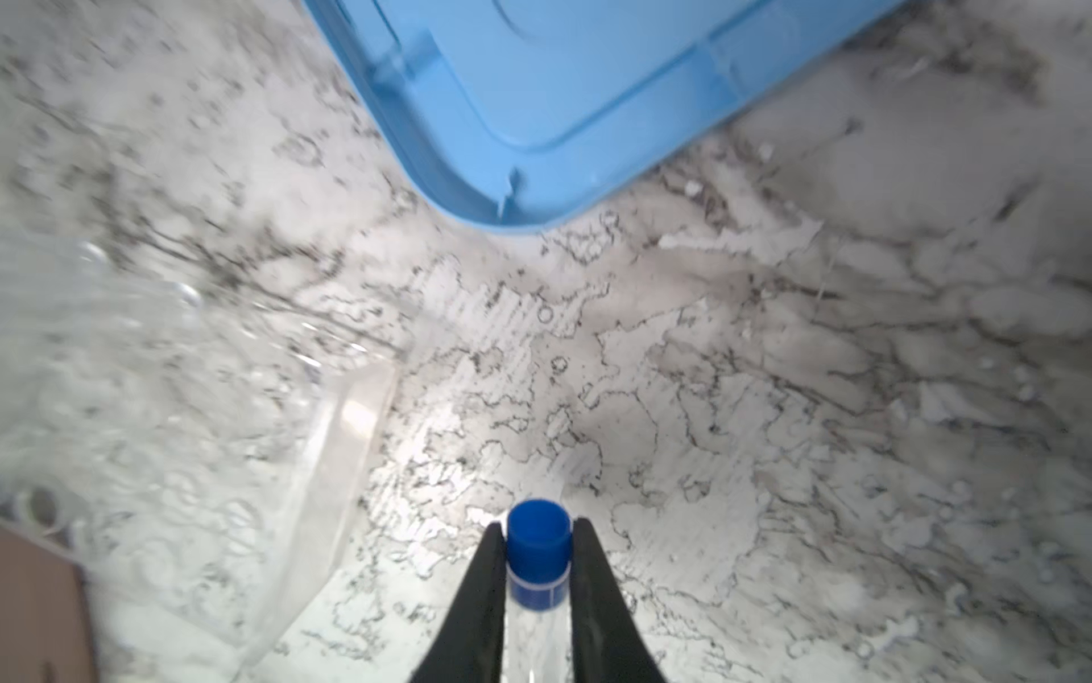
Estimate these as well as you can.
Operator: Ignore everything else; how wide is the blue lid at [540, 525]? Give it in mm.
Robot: 14
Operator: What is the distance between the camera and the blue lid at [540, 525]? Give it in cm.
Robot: 8.7
